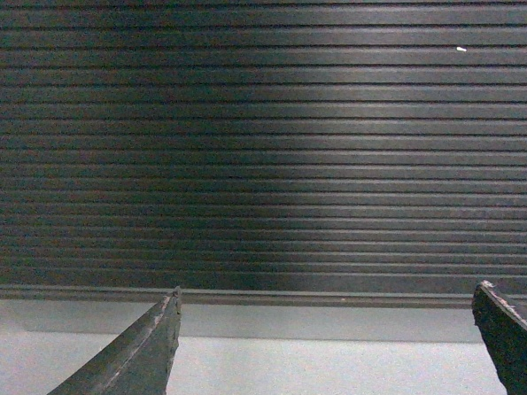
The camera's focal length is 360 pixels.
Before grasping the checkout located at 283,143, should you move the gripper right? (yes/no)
no
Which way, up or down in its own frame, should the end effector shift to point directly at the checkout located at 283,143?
down
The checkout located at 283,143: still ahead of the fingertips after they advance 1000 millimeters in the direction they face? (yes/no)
no
